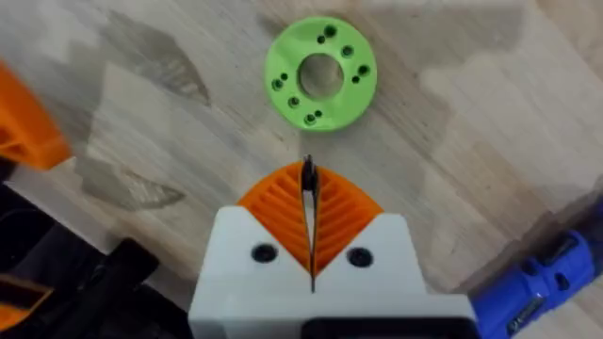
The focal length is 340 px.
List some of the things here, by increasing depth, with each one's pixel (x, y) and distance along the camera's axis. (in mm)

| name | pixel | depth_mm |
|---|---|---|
| green ring with holes | [336, 38] | 273 |
| blue plastic tool | [532, 287] | 331 |

